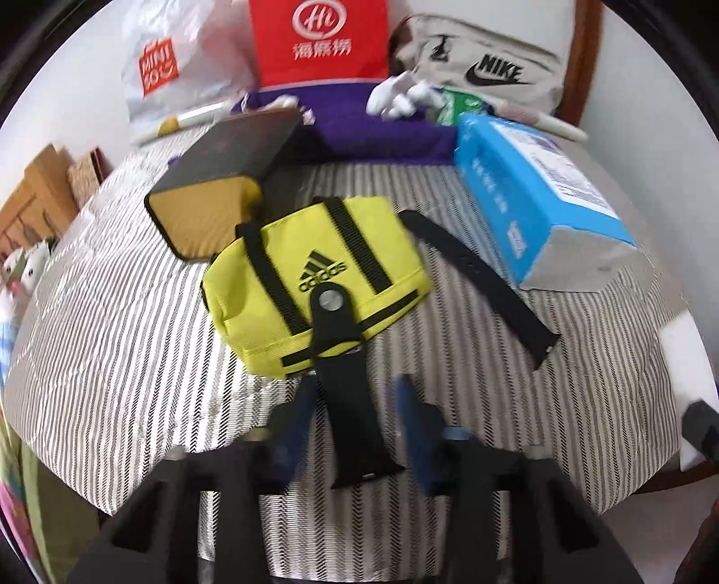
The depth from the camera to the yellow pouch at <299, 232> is 136 mm.
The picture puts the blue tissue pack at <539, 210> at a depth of 110 mm.
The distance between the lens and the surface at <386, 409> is 118 mm.
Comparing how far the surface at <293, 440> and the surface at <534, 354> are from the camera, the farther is the surface at <534, 354>.
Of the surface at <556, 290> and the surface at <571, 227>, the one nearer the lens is the surface at <571, 227>.
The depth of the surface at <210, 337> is 137 mm.
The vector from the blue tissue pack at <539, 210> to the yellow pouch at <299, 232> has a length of 125 mm.
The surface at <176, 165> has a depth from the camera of 127 mm.
